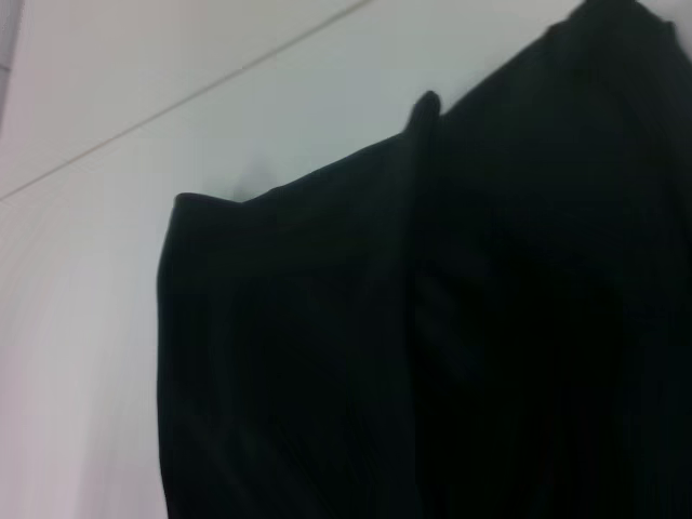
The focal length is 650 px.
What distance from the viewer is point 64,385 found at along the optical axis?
54.6 cm

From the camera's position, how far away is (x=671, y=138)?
246 millimetres

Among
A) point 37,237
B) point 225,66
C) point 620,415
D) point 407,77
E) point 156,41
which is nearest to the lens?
point 620,415

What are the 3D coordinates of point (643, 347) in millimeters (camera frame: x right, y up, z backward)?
(104, -31, -236)

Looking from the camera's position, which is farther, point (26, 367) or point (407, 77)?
point (26, 367)

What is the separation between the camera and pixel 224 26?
1.627ft

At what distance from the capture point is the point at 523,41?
0.306m

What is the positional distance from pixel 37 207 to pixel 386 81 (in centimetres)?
45.9

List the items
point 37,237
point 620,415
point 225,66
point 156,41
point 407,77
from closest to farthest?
point 620,415 → point 407,77 → point 225,66 → point 156,41 → point 37,237

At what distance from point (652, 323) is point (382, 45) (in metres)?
0.218

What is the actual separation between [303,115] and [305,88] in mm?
18

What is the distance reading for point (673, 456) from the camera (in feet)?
0.730

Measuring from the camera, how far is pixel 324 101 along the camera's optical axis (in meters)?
0.396

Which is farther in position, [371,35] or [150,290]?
[150,290]

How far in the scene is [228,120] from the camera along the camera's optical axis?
1.521 feet

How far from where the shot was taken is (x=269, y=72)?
44.2 centimetres

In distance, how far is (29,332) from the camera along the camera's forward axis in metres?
0.616

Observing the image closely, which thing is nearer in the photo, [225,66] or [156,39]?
[225,66]

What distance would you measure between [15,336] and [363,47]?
1.513 ft

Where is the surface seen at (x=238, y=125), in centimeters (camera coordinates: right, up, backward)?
(-7.9, 9.4, -45.4)

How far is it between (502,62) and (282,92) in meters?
0.165

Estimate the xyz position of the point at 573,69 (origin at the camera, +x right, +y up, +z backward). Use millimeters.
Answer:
(92, 80, -274)
